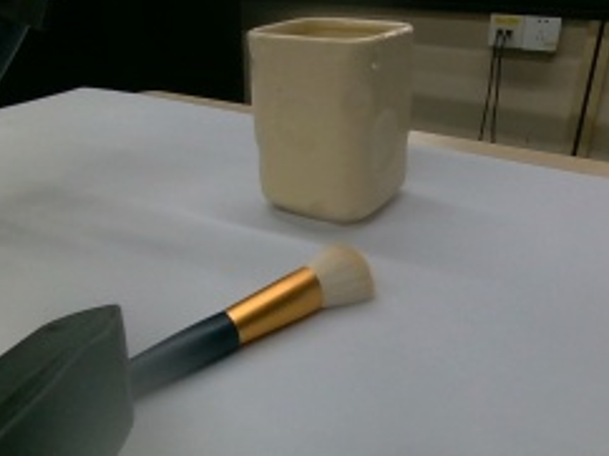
the cup @ <328, 117> real width (cm)	10
the small brush @ <283, 303> depth (cm)	25
the cup @ <328, 117> distance to camera (cm)	30
